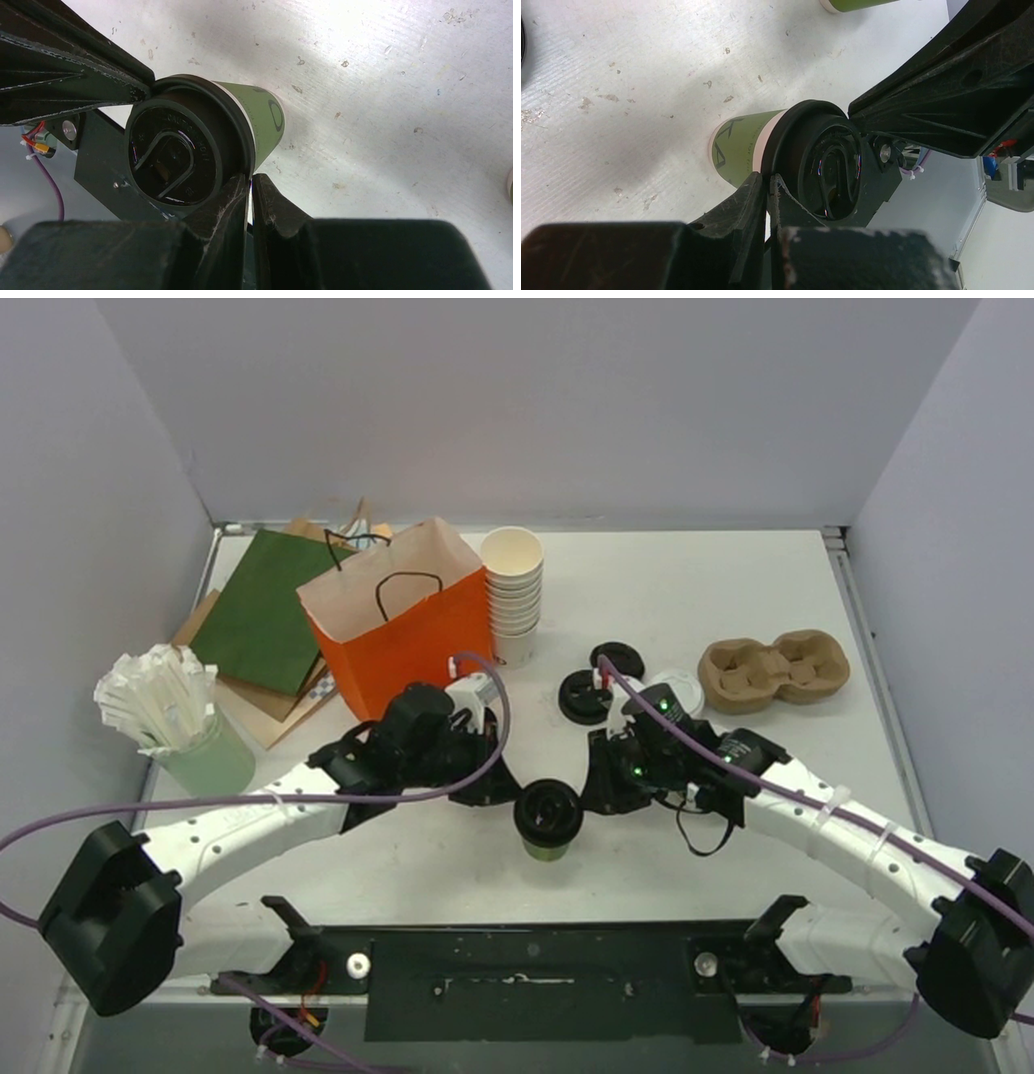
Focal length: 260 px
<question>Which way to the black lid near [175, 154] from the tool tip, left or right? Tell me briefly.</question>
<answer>Pretty sure it's left.</answer>
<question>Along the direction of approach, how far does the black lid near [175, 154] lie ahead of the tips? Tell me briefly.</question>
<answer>1.2 cm from the fingertips.</answer>
